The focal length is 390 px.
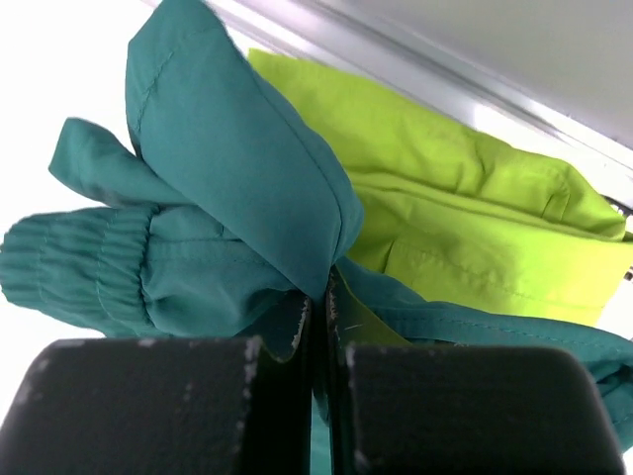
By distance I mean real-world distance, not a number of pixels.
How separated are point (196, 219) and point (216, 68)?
0.203 ft

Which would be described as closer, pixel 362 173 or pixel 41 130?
pixel 362 173

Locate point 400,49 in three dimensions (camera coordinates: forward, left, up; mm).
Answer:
(297, -56, 144)

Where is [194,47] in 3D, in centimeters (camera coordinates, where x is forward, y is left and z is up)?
(13.9, 4.8, 6.9)

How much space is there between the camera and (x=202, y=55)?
5.48 inches

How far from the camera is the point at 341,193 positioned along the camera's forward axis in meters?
0.14

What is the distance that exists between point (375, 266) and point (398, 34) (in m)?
0.18

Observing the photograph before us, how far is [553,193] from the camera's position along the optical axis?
0.801 ft

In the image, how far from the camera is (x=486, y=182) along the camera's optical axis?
25.6 centimetres

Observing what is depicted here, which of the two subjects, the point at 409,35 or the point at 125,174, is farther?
the point at 409,35

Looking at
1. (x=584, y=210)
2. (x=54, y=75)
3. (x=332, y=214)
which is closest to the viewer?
(x=332, y=214)

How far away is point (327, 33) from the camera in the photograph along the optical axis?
0.998 feet

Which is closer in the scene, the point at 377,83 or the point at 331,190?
the point at 331,190

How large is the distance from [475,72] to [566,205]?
0.391ft

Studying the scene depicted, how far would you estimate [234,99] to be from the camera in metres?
0.14

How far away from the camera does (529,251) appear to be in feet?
0.73

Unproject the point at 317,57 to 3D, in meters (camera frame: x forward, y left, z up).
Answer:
(0.307, 0.007, 0.142)

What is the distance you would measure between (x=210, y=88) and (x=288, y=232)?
60 mm

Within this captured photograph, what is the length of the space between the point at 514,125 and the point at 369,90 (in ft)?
0.36

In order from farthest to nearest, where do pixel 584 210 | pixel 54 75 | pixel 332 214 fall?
pixel 54 75, pixel 584 210, pixel 332 214

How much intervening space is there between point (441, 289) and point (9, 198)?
483 mm

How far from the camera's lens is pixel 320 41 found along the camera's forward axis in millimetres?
305

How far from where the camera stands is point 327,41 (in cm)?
30.4
